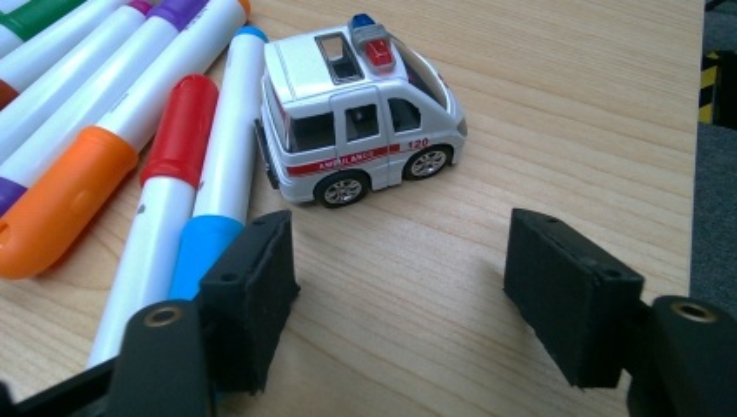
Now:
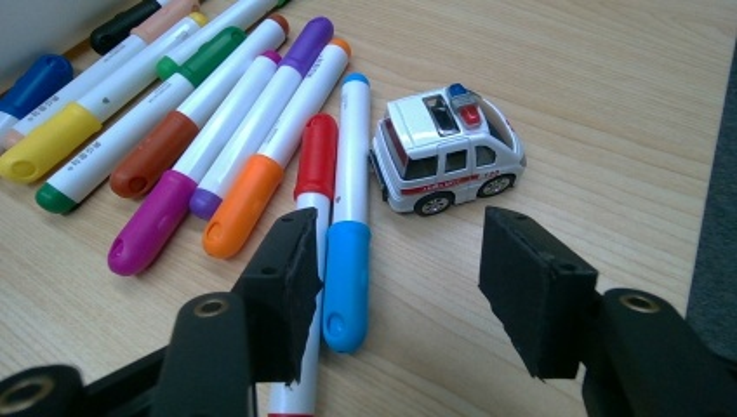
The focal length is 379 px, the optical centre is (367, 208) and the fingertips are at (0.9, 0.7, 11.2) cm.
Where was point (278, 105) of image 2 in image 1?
[138, 64]
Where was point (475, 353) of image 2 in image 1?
[396, 407]
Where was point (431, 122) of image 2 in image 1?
[323, 65]
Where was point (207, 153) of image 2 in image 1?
[23, 128]
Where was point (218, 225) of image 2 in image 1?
[7, 227]
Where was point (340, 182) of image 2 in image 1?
[209, 162]
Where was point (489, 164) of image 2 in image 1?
[413, 129]
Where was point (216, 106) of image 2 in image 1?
[48, 67]
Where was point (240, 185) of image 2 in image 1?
[59, 168]
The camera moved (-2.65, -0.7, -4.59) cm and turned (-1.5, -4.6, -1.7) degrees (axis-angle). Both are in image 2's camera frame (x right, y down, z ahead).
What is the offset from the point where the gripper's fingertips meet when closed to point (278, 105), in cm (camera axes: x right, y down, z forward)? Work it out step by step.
Match in image 1: (138, 64)
Lens distortion: small
Without the rotation = (138, 64) rotated by (1.5, 4.6, 1.7) degrees = (180, 53)
Shift in x = 180 - 278 = -98 px
Pixels from centre = 180 - 367 = -187 px
Depth = (focal length * move right - pixels from centre * move ahead) / shift = (379 * (-2.65) - (-187) * (-4.59)) / (-98) = (-1004.35 - 858.33) / (-98) = -1862.68 / (-98) = 19.0 cm
Right of the camera = (x - centre x) * depth / focal length = (278 - 367) * 19.0 / 379 = -4.5 cm
Down from the camera = (y - centre y) * depth / focal length = (105 - 208) * 19.0 / 379 = -5.2 cm
From the fingertips = (right, down, depth) - fingertips = (-4.5, -5.2, 19.0) - (0.9, 0.7, 11.2) = (-5.4, -5.9, 7.8) cm
Between the fingers? no
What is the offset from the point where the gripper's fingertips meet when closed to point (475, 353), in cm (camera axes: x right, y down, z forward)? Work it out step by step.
Match in image 1: (396, 407)
Lens distortion: small
Without the rotation = (396, 407) rotated by (1.5, 4.6, 1.7) degrees = (420, 397)
Shift in x = 420 - 475 = -55 px
Pixels from centre = 420 - 367 = 53 px
Depth = (focal length * move right - pixels from centre * move ahead) / shift = (379 * (-2.65) - 53 * (-4.59)) / (-55) = (-1004.35 - (-243.27)) / (-55) = -761.08 / (-55) = 13.8 cm
Right of the camera = (x - centre x) * depth / focal length = (475 - 367) * 13.8 / 379 = 3.9 cm
Down from the camera = (y - centre y) * depth / focal length = (353 - 208) * 13.8 / 379 = 5.3 cm
From the fingertips = (right, down, depth) - fingertips = (3.9, 5.3, 13.8) - (0.9, 0.7, 11.2) = (3.0, 4.6, 2.6) cm
Between the fingers? no
